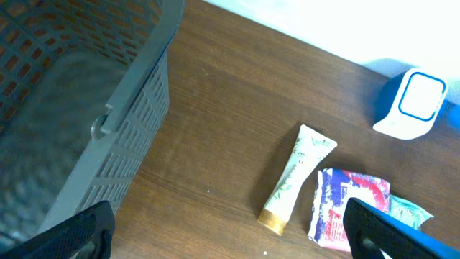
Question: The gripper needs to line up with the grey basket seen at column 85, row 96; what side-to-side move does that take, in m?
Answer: 0.266 m left.

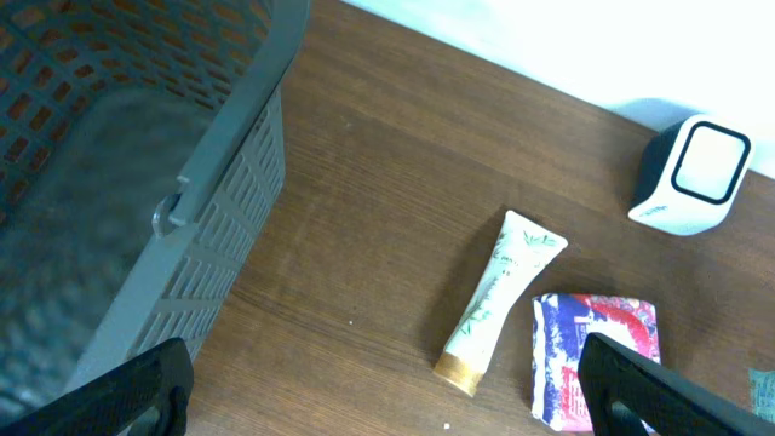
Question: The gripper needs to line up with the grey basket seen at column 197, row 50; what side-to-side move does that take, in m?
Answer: 0.173 m left.

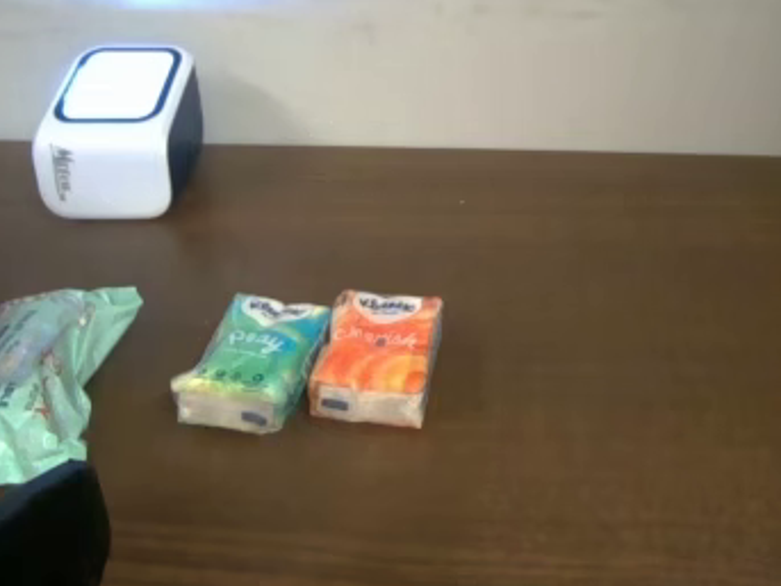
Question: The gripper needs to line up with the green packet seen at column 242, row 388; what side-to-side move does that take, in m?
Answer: 0.101 m left.

